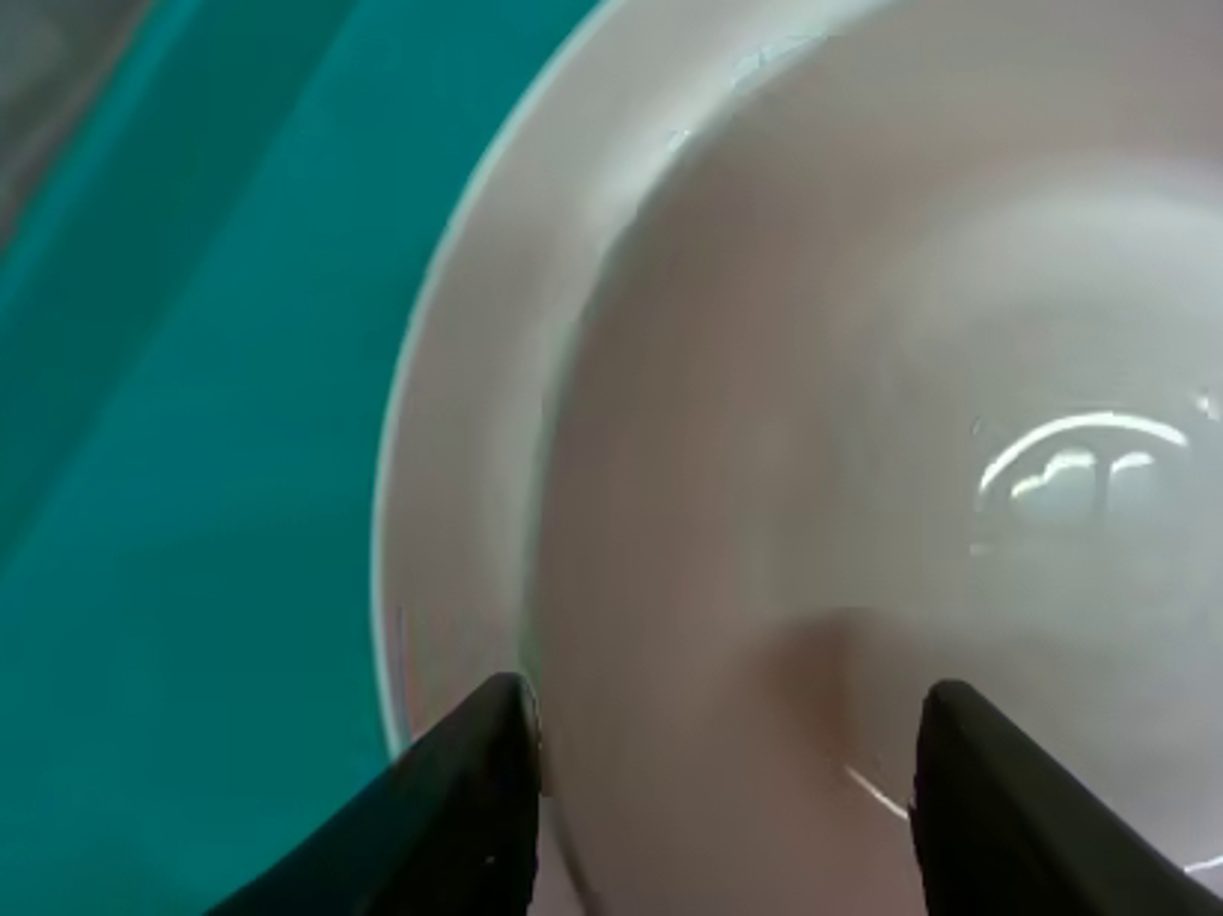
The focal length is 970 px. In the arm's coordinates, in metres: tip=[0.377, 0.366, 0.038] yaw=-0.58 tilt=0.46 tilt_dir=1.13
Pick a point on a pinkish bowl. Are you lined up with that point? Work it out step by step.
Pinkish bowl: at (1093, 411)
Going straight down, the gripper lands at: (741, 643)
Gap right in the picture ≈ 0.046 m
Gap up in the picture ≈ 0.032 m
Picture right, in the arm's axes = (cos(yaw), sin(yaw)) = (cos(-0.58), sin(-0.58)) = (0.836, -0.548)
Picture up, in the arm's axes = (-sin(yaw), cos(yaw)) = (0.548, 0.836)
Move = gap right · picture right + gap up · picture up = 0.046 · (0.836, -0.548) + 0.032 · (0.548, 0.836) = (0.056, 0.002) m
Target = tip + move = (0.377, 0.366) + (0.056, 0.002) = (0.433, 0.368) m
Length of the move = √(0.056² + 0.002²) = 0.056 m
Lined up (within 0.02 m)? 0.056 ≥ 0.02, so no
